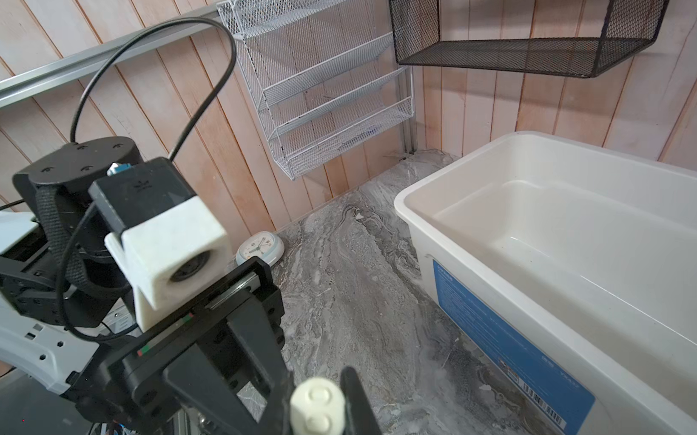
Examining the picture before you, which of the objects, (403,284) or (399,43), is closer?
(403,284)

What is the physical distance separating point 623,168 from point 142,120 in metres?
0.730

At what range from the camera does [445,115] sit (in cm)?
74.1

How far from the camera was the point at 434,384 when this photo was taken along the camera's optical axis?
37.6 cm

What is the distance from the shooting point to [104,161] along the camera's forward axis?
14.7 centimetres

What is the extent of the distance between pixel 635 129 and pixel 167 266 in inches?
24.27

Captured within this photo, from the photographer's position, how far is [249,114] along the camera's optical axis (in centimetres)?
61.2

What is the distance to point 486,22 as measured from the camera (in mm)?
565

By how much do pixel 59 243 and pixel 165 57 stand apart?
48.2 centimetres

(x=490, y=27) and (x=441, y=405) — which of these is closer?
(x=441, y=405)

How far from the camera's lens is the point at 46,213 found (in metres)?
0.139

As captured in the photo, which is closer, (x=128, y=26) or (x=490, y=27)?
(x=128, y=26)

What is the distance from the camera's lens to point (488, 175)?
0.451 m

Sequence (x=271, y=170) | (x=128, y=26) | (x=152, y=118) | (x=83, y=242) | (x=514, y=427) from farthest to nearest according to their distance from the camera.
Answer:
(x=271, y=170) → (x=152, y=118) → (x=128, y=26) → (x=514, y=427) → (x=83, y=242)

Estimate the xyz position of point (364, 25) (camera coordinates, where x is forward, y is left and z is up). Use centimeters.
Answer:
(66.3, -3.2, 41.0)

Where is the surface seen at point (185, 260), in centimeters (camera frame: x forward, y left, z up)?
(9.4, 5.7, -1.4)

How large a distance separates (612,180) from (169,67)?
2.270ft

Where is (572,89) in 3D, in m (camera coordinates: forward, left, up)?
(0.506, -0.354, 0.191)

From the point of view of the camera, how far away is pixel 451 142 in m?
0.761

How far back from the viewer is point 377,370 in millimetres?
401

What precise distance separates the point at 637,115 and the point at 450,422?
1.554ft

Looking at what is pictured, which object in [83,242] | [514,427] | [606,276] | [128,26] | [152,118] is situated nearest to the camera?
[83,242]

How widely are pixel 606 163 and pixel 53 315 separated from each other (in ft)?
1.828
